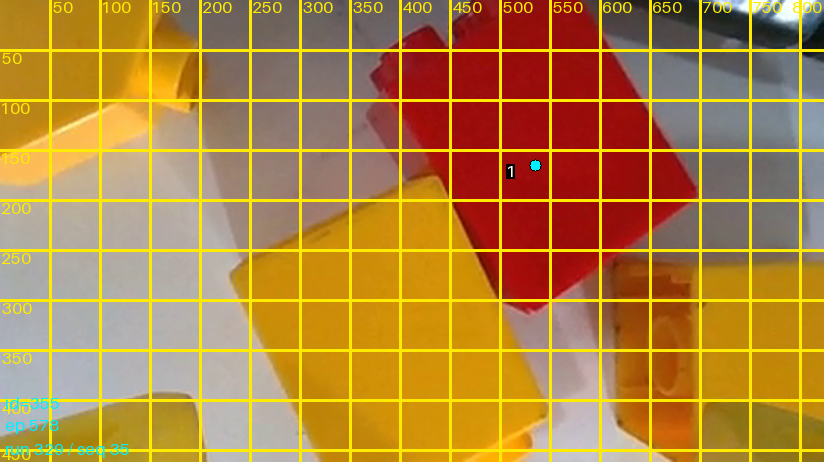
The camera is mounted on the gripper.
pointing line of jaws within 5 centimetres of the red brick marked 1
yes

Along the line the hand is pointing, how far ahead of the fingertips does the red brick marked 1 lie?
around 3.7 centimetres

